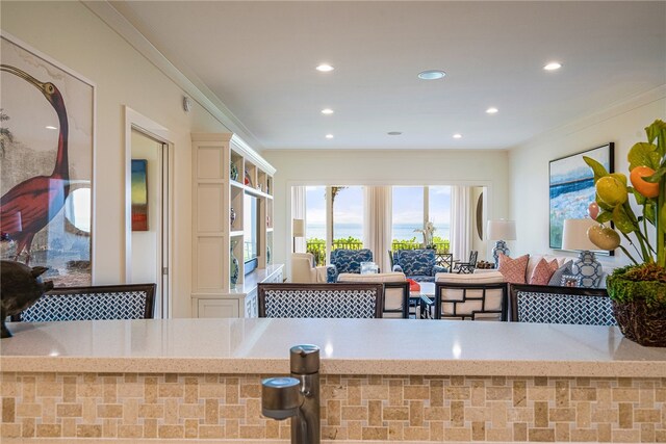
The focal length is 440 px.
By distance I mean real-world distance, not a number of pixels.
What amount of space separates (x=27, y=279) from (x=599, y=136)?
5619 millimetres

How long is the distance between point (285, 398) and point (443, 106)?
14.9 feet

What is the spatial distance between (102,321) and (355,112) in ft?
13.4

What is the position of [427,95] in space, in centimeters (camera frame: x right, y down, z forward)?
(93, -126, 432)

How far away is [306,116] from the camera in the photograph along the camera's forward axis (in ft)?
17.2

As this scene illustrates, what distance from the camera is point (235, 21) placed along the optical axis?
2719mm

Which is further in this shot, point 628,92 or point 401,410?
point 628,92

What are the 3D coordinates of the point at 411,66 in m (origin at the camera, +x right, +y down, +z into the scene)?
(0.63, -1.25, 3.49)

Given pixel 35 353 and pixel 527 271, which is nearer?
pixel 35 353

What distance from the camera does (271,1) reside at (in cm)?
246

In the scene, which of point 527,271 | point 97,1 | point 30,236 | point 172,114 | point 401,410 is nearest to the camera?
point 401,410

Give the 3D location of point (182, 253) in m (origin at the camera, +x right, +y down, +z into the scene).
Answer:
(-1.31, 0.27, 3.79)

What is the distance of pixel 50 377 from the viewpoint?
0.96 meters

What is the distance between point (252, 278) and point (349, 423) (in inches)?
169

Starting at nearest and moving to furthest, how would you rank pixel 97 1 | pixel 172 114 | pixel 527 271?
pixel 97 1 < pixel 172 114 < pixel 527 271

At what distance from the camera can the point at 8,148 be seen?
1797 millimetres

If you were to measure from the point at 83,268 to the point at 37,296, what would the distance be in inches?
49.3

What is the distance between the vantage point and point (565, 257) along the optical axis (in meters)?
5.67

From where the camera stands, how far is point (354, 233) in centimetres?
1009

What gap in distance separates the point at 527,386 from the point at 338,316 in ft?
3.80

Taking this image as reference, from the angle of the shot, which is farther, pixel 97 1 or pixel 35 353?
pixel 97 1

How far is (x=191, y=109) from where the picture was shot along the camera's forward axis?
4.02 metres

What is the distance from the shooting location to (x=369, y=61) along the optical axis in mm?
3393
